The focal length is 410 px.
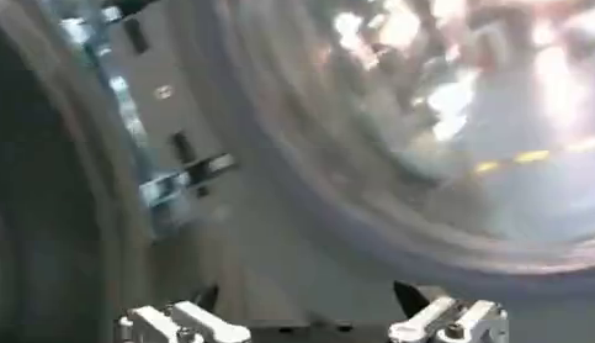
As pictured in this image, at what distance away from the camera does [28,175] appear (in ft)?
2.11

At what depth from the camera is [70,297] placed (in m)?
0.66

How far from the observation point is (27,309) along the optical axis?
67.7 cm

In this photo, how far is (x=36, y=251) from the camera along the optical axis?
2.215 ft

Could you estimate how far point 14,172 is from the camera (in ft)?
2.12

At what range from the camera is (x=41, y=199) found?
0.65 meters
